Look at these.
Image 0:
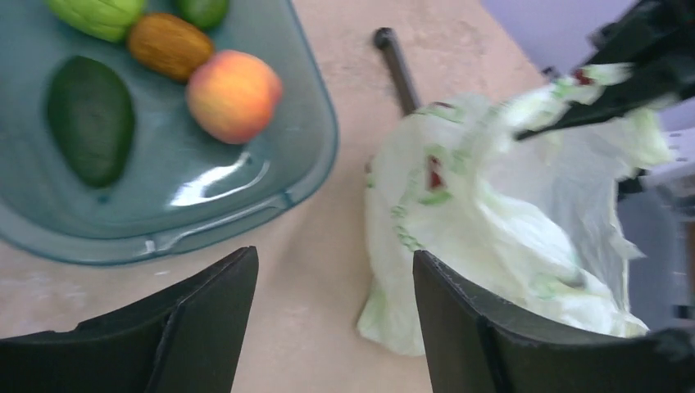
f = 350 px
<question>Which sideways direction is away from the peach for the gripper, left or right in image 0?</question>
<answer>right</answer>
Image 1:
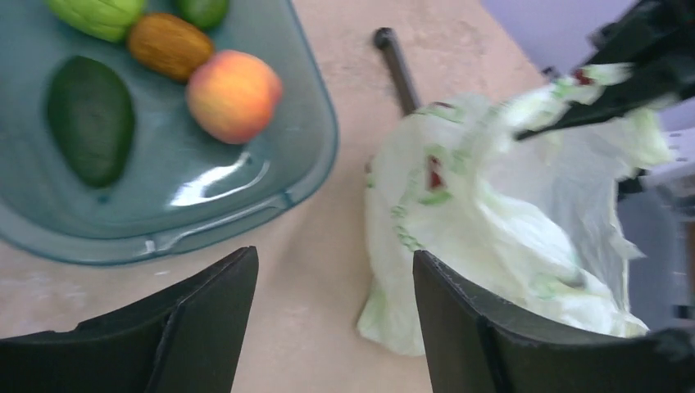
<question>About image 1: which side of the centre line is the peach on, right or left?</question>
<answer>left</answer>
